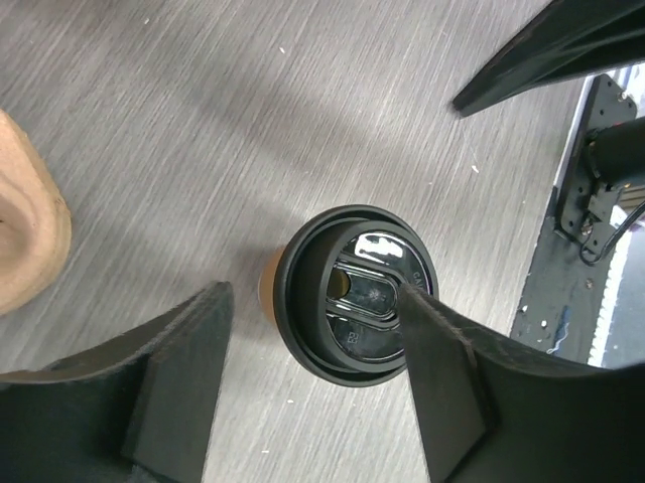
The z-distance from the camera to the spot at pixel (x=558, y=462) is 5.6 cm.
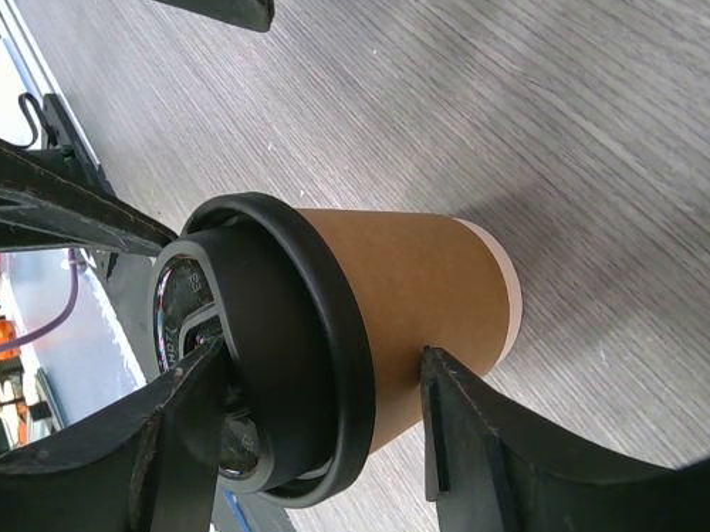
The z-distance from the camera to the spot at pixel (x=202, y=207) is 15.7 cm.
